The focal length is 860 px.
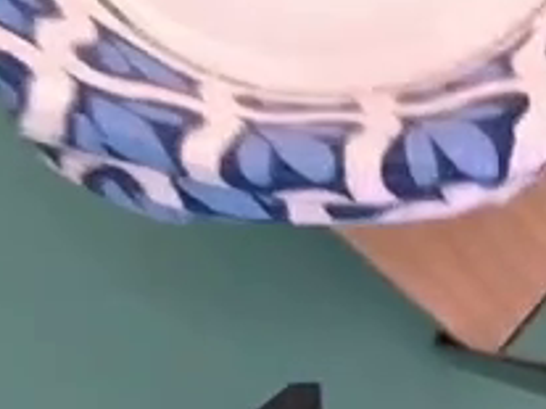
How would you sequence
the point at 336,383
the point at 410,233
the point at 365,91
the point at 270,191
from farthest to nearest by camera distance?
1. the point at 336,383
2. the point at 410,233
3. the point at 365,91
4. the point at 270,191

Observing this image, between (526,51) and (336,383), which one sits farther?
(336,383)

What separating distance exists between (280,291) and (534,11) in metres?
0.12

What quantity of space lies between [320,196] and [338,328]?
0.12 metres

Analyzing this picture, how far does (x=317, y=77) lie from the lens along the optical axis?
0.573 ft

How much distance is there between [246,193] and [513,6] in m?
0.07

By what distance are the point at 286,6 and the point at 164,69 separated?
0.03 meters

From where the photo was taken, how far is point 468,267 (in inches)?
8.42

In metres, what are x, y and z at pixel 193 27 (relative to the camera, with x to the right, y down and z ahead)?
(-0.015, -0.035, 0.182)

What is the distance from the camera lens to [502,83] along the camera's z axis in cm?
15.8

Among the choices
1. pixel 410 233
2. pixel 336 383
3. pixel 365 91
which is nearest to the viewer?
pixel 365 91

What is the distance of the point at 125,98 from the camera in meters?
0.15

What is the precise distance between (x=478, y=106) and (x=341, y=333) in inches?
4.82

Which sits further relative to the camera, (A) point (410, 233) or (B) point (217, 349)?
(B) point (217, 349)

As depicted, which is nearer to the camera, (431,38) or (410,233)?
(431,38)

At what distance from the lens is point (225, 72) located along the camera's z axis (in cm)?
17.6

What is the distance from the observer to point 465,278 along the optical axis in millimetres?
213

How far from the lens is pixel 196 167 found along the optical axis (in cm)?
14.7

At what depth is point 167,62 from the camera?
0.17 m

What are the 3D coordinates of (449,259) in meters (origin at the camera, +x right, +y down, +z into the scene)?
(0.045, 0.014, 0.214)

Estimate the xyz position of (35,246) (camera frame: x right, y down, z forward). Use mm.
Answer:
(-69, 13, 265)

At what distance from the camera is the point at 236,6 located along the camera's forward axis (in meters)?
0.18

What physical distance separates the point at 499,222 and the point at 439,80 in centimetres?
6.0
